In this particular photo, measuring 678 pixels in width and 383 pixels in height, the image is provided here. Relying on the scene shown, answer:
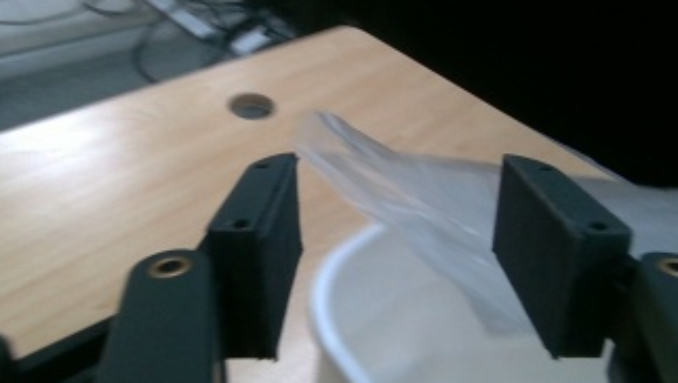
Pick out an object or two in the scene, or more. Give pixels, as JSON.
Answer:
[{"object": "bag", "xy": [422, 198]}]

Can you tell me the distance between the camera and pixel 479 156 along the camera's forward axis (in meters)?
0.49

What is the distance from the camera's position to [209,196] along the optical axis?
39.5cm

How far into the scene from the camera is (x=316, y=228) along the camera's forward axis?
386mm

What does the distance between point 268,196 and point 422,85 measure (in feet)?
1.73

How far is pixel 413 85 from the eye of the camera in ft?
1.91

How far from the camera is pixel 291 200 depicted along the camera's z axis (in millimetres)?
99

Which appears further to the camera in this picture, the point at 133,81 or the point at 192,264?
the point at 133,81

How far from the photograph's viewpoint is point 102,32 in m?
1.72

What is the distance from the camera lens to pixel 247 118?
480 mm

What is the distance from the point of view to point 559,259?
7.7cm

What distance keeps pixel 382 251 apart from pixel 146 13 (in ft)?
6.46

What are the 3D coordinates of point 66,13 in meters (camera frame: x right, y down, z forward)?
(-1.005, -0.658, 1.765)

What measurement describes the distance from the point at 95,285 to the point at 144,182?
0.10 m

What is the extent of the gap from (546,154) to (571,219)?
1.591 ft

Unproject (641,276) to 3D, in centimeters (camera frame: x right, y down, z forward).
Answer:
(4.6, 1.3, 6.6)

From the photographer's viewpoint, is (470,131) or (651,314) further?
(470,131)

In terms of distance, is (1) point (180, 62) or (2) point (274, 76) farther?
(1) point (180, 62)
